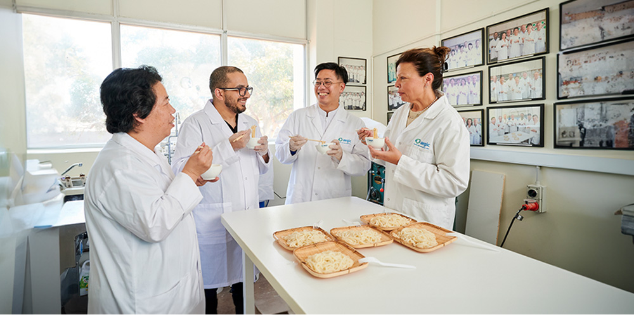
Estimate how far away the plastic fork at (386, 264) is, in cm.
115.2
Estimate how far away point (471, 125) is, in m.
3.229
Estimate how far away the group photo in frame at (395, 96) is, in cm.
440.2
